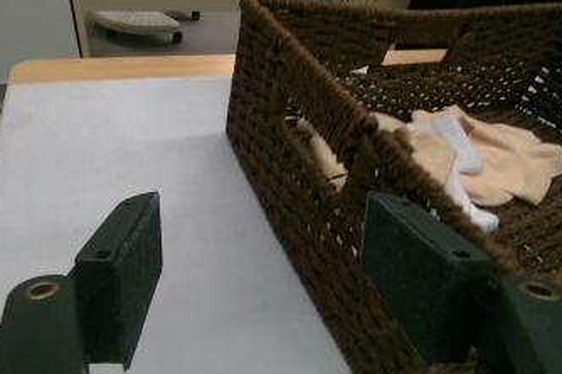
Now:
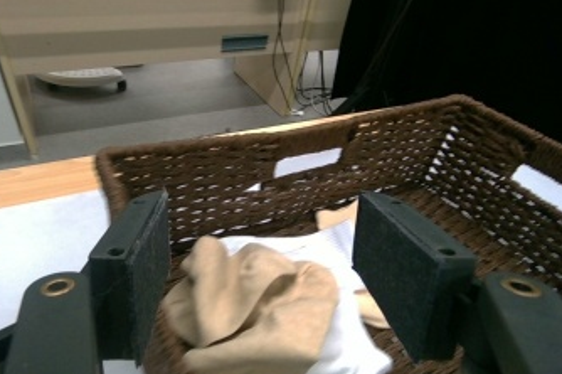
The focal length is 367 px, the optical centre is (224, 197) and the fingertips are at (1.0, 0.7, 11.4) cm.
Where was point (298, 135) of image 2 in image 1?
[416, 17]
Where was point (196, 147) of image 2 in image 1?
[325, 9]
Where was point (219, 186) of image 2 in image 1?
[333, 60]
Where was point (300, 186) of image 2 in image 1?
[404, 77]
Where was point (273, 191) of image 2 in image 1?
[379, 77]
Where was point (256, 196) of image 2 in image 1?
[364, 78]
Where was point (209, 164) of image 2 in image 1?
[331, 32]
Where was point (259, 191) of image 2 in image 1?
[367, 74]
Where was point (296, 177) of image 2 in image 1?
[403, 68]
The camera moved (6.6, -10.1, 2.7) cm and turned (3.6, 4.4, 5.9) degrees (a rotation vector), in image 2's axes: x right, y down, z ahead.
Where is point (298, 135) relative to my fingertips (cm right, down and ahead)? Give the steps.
In image 1: (416, 17)
Lens distortion: small
With the camera's turn undone = (416, 17) rotated by (-3.6, -4.4, -5.9) degrees = (360, 34)
Disparity in y = 34 - 135 = -101 px
Pixels from centre = 34 - 197 = -163 px
Depth = (focal length * move down - pixels from centre * move ahead) / disparity = (367 * (-10.1) - (-163) * 2.7) / (-101) = (-3706.7 - (-440.1)) / (-101) = -3266.6 / (-101) = 32.3 cm
Right of the camera = (x - centre x) * depth / focal length = (298 - 224) * 32.3 / 367 = 6.5 cm
Down from the camera = (y - centre y) * depth / focal length = (135 - 197) * 32.3 / 367 = -5.5 cm
From the fingertips = (right, down, depth) - fingertips = (6.5, -5.5, 32.3) - (1.0, 0.7, 11.4) = (5.5, -6.2, 20.9) cm
Between the fingers? no
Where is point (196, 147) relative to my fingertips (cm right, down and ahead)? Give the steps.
In image 1: (325, 9)
Lens distortion: small
With the camera's turn undone = (325, 9) rotated by (-3.6, -4.4, -5.9) degrees = (275, 32)
Disparity in y = 32 - 147 = -115 px
Pixels from centre = 32 - 197 = -165 px
Depth = (focal length * move down - pixels from centre * move ahead) / disparity = (367 * (-10.1) - (-165) * 2.7) / (-115) = (-3706.7 - (-445.5)) / (-115) = -3261.2 / (-115) = 28.4 cm
Right of the camera = (x - centre x) * depth / focal length = (196 - 224) * 28.4 / 367 = -2.2 cm
Down from the camera = (y - centre y) * depth / focal length = (147 - 197) * 28.4 / 367 = -3.9 cm
From the fingertips = (right, down, depth) - fingertips = (-2.2, -3.9, 28.4) - (1.0, 0.7, 11.4) = (-3.2, -4.6, 17.0) cm
Between the fingers? no
